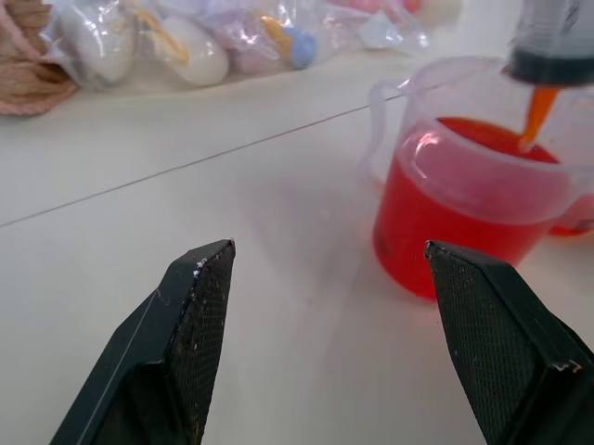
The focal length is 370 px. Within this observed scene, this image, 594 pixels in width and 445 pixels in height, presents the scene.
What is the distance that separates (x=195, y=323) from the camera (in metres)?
0.069

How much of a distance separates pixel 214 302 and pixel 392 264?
5.77 inches

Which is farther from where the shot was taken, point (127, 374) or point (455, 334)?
point (455, 334)

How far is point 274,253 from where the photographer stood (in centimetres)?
22.5

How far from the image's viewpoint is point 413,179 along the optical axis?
0.168 meters

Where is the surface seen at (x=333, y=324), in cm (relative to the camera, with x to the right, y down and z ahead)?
(1.9, 5.3, 19.3)

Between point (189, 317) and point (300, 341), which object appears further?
point (300, 341)

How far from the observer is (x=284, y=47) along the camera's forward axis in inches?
14.50

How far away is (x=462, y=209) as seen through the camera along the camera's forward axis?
0.156m

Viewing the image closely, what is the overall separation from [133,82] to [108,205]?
0.490ft

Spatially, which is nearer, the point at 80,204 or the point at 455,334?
the point at 455,334

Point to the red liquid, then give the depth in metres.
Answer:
(445, 223), 0.165 metres

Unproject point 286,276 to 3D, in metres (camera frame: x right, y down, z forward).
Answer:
(-0.007, 0.031, 0.214)

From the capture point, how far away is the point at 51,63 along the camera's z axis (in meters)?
0.315

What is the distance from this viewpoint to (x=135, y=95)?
1.147 ft

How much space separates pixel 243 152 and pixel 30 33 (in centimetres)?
21.1

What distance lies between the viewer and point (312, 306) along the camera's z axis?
0.201 meters
